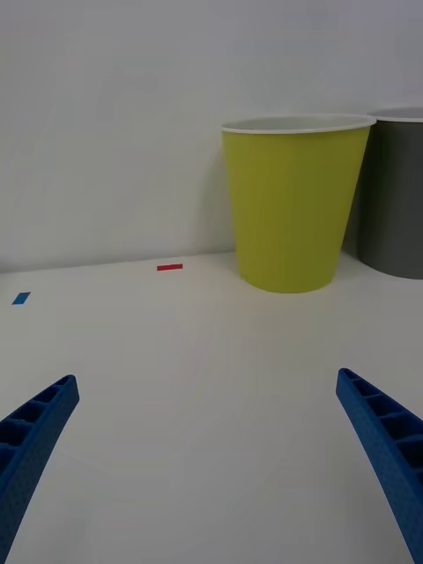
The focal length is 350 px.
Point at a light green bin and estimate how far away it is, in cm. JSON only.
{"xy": [294, 208], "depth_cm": 44.9}
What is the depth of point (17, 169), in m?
0.563
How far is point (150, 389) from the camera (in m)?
0.368
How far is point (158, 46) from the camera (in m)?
0.494
